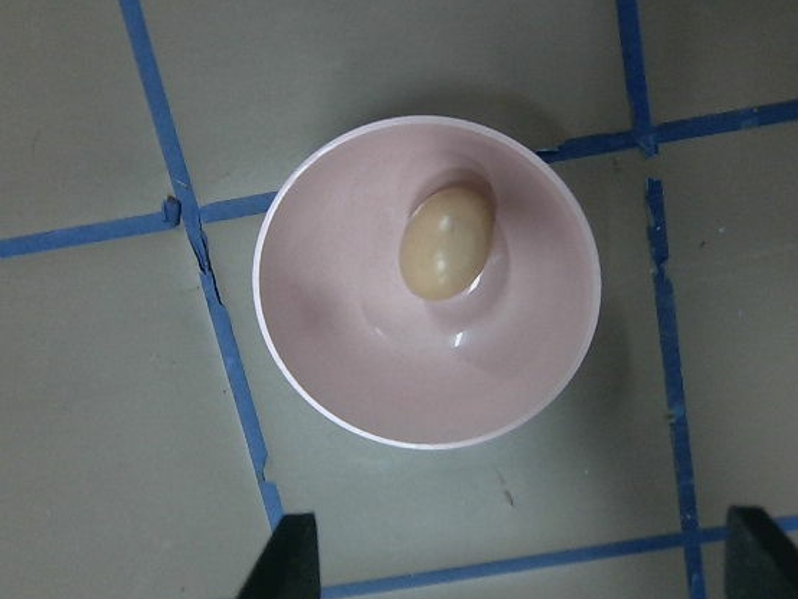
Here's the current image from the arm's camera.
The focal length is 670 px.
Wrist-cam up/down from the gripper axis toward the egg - Up.
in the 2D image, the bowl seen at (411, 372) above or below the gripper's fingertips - Above.
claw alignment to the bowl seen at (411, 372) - Left 1.5 inches, then up 0.1 inches.
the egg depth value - 11.4 inches.
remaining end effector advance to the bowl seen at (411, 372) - 6.2 inches.
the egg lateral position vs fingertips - Left 0.8 inches.
